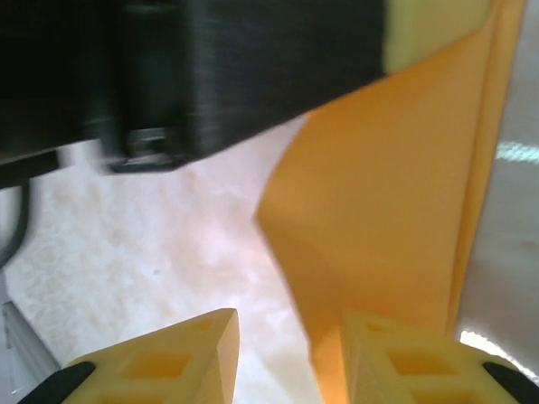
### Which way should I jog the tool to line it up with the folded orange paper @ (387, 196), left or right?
right

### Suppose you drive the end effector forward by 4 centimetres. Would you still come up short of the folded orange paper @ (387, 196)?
no

